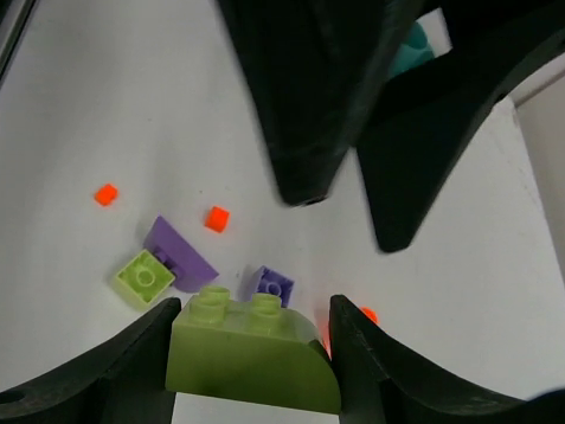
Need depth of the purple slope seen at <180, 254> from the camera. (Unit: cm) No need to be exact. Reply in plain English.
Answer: In this image, the depth of the purple slope seen at <180, 254> is roughly 35cm.
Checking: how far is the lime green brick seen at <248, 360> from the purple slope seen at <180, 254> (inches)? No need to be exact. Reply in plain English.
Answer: In the real scene, the lime green brick seen at <248, 360> and the purple slope seen at <180, 254> are separated by 9in, point to point.
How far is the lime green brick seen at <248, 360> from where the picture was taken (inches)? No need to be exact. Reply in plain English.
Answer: In camera coordinates, the lime green brick seen at <248, 360> has a depth of 5in.
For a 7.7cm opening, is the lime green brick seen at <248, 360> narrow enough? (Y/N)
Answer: Y
